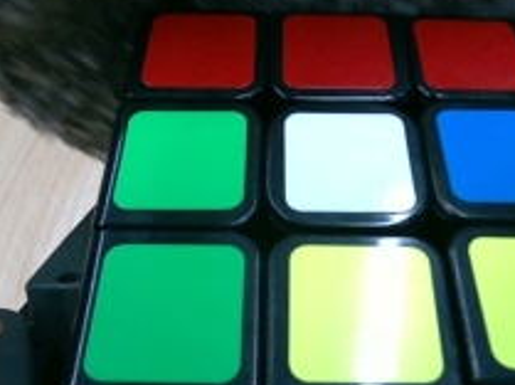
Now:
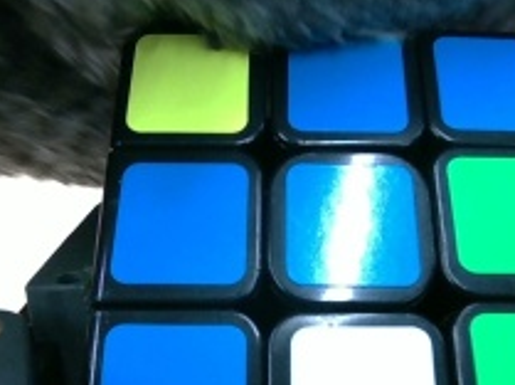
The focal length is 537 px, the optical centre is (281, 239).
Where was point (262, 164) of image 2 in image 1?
moved
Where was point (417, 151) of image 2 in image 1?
moved
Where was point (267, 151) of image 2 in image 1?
moved
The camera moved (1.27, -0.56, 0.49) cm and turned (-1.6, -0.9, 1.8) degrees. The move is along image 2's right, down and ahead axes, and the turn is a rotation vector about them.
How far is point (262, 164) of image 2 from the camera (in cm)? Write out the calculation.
Same point in image 1: it moved, so can't triangulate
Depth by eye ≈ 7.8 cm
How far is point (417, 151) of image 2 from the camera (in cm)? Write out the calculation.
Same point in image 1: it moved, so can't triangulate
Depth by eye ≈ 7.9 cm
